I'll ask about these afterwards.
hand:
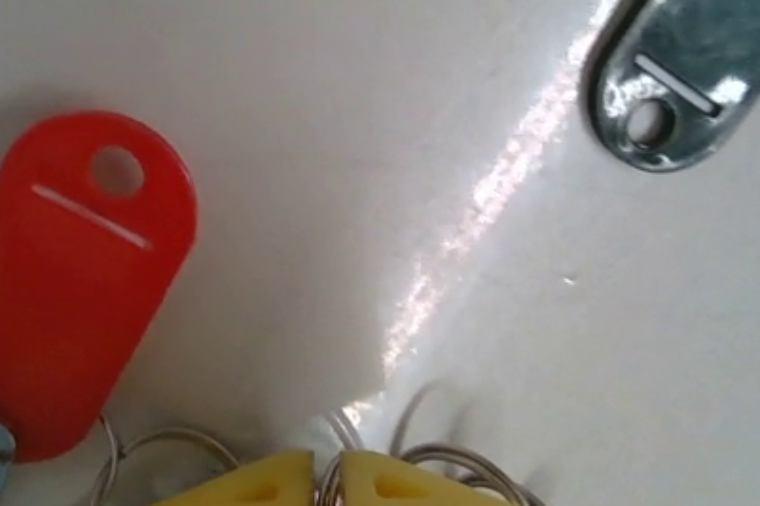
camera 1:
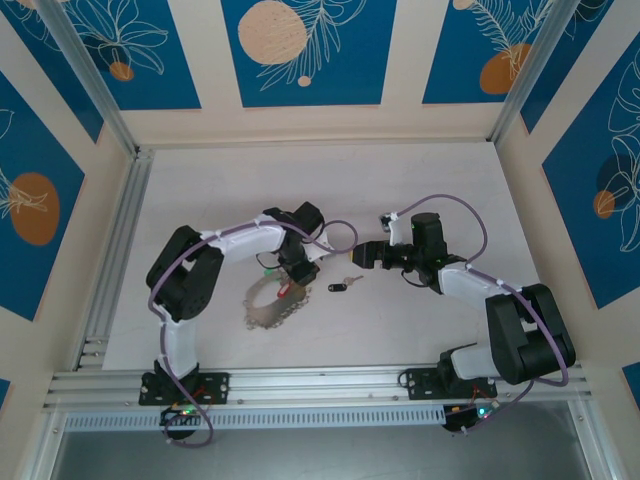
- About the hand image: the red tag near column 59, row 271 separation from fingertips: 4.2 cm
